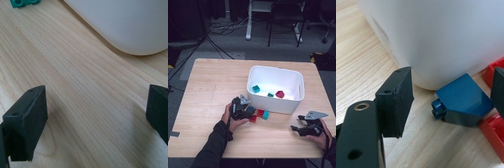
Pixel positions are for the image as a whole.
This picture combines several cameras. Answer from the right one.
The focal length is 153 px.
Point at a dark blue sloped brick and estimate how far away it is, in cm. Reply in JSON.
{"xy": [464, 101], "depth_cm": 10.7}
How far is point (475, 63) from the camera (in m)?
0.12
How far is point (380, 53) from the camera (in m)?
0.16
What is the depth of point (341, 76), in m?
0.15
